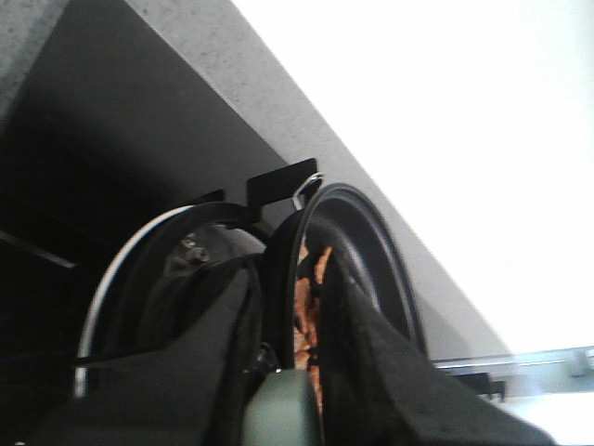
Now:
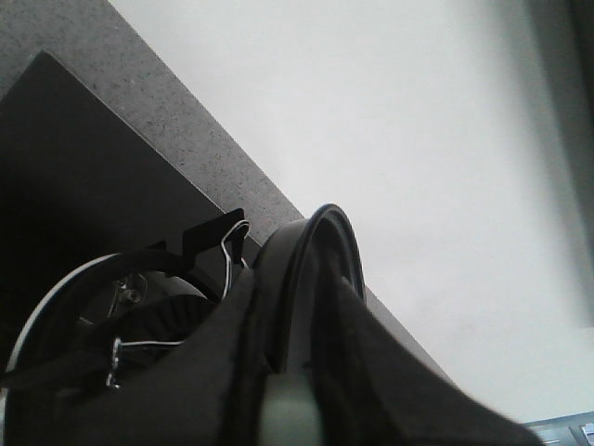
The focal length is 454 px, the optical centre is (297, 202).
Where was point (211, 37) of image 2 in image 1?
out of view
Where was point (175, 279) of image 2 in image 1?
[238, 232]
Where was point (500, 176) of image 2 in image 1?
[576, 115]
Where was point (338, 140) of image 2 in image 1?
[401, 73]
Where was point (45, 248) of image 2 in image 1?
[113, 203]
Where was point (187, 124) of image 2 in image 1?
[240, 54]
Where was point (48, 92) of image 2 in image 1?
[101, 20]
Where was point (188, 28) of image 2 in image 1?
out of view
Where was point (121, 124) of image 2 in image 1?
[176, 57]
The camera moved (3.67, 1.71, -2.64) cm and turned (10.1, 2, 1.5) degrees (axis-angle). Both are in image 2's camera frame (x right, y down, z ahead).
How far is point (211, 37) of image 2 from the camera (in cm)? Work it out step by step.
Same point in image 1: out of view, so can't triangulate
Estimated depth ≈ 38.5 cm
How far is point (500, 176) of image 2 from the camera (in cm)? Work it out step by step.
Same point in image 1: (576, 115)
Lens distortion: small
Corrected for the turn = (576, 115) rotated by (-10.1, -2, -1.5) degrees = (548, 190)
Parallax in x = 548 - 500 = 48 px
Pixels from centre = 548 - 297 = 251 px
Depth = (focal length × move right - pixels from centre × move ahead) / parallax = (454 × 3.67 - 251 × (-2.64)) / 48 = (1666.18 - (-662.64)) / 48 = 2328.82 / 48 = 48.5 cm
